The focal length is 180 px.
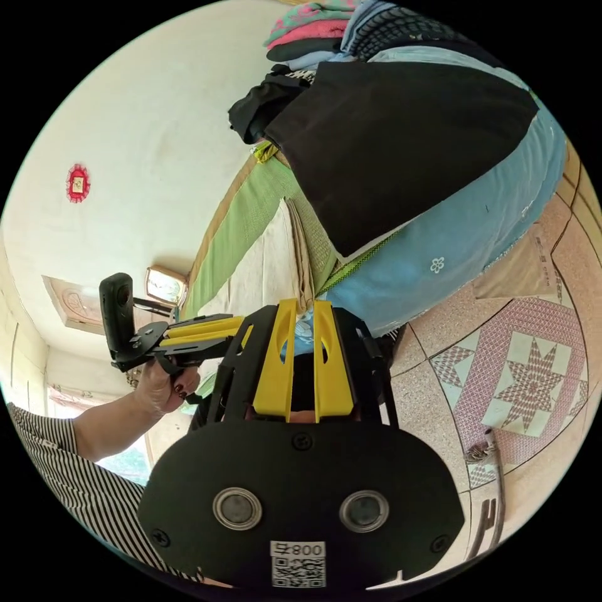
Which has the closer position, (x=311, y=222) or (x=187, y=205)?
(x=311, y=222)

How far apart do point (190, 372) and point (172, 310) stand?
1460mm

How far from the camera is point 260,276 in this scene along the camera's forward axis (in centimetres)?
30.1

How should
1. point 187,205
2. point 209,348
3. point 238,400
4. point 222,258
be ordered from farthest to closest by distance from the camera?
point 187,205 > point 222,258 > point 209,348 > point 238,400

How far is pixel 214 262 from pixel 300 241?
53.9 cm

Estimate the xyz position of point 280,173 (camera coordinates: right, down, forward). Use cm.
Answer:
(-5.5, -34.0, 36.7)

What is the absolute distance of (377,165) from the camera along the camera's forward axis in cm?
10.9

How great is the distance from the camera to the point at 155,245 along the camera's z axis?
0.902 metres

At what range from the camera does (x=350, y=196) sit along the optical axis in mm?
121

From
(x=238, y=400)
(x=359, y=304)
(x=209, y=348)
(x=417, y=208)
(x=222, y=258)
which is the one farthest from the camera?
(x=222, y=258)

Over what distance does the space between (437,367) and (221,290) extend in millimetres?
737

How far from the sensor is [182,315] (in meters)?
1.146

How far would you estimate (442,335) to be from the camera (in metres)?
0.484

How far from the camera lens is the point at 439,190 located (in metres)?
0.088

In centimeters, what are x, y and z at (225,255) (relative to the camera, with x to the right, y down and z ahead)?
(-25.6, -17.5, 53.9)

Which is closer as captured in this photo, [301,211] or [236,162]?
[301,211]

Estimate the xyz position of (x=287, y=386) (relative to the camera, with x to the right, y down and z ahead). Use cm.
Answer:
(-0.6, 3.2, 6.7)

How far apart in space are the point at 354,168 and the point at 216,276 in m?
0.581

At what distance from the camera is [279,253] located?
0.871 ft

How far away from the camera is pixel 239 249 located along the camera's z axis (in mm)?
448

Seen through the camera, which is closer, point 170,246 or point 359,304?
point 359,304

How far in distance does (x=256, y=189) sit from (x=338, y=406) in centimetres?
59.1

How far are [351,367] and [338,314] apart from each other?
0.125 ft
